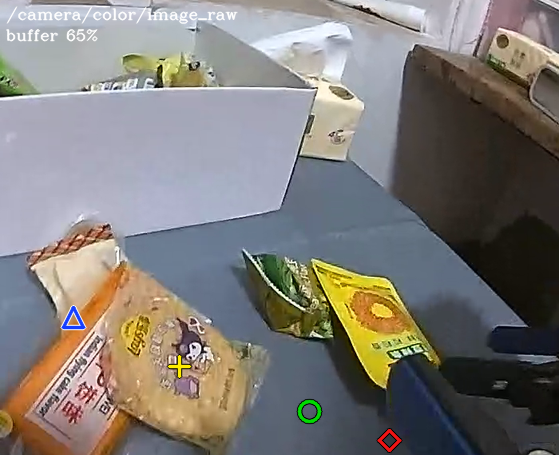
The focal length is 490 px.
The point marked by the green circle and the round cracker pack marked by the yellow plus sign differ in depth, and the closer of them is the round cracker pack marked by the yellow plus sign.
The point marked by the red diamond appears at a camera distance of 28 centimeters.
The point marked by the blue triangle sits 27 centimeters from the camera.
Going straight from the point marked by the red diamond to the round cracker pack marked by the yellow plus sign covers 14 centimeters.
